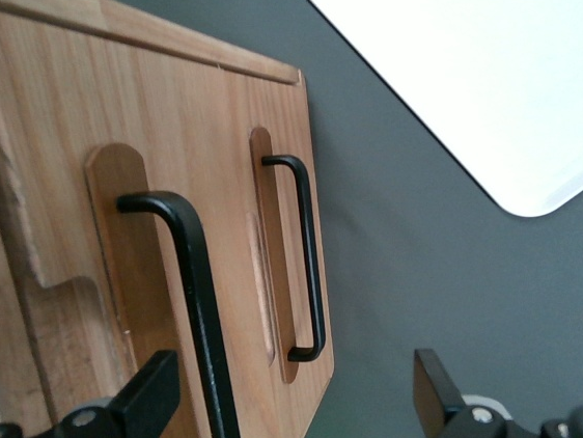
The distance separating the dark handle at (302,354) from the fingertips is eighteen centimetres.
